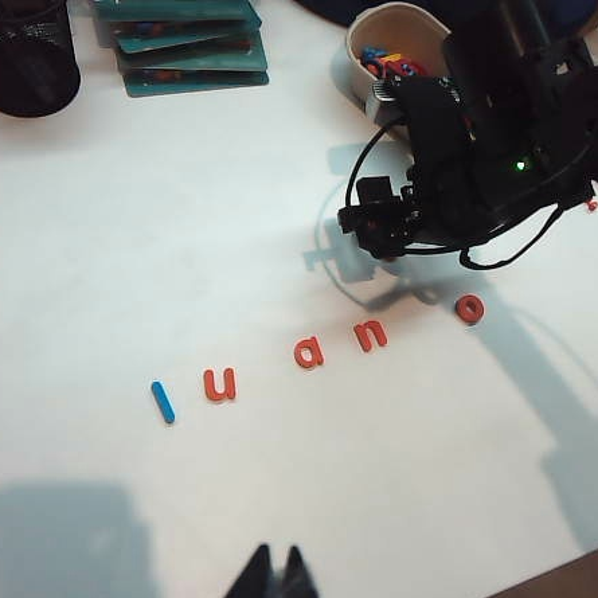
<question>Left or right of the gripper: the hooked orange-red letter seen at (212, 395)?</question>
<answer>Left</answer>
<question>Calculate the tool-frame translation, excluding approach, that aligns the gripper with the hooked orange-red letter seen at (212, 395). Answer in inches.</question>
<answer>3 inches left and 7 inches down</answer>
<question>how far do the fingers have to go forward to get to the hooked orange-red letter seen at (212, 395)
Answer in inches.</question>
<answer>12 inches</answer>
